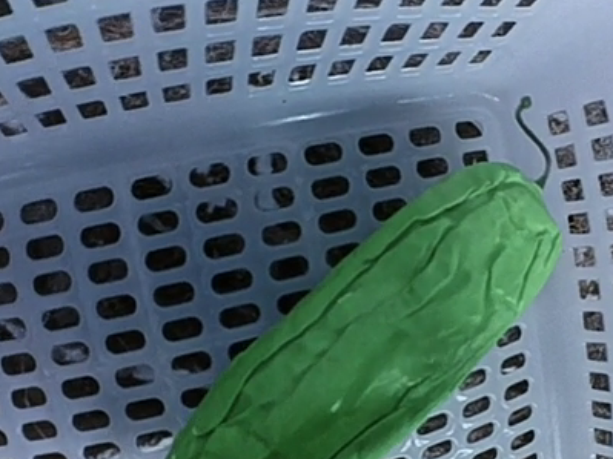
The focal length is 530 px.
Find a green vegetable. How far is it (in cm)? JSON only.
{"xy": [380, 346], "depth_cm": 10.5}
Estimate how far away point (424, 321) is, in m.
0.108
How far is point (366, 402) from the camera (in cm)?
10.2
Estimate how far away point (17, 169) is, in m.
0.112
